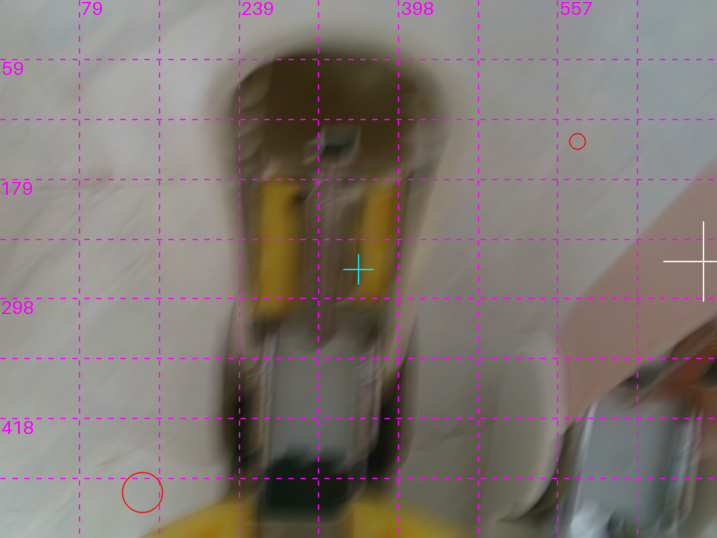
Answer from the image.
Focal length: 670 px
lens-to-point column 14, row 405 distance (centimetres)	11.3
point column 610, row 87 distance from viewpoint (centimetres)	12.3
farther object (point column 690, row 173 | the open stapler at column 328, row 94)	point column 690, row 173
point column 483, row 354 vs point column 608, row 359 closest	point column 608, row 359
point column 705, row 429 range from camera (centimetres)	9.6
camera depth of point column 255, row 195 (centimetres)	6.7
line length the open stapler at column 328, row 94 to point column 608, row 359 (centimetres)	5.0
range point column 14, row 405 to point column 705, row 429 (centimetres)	11.0
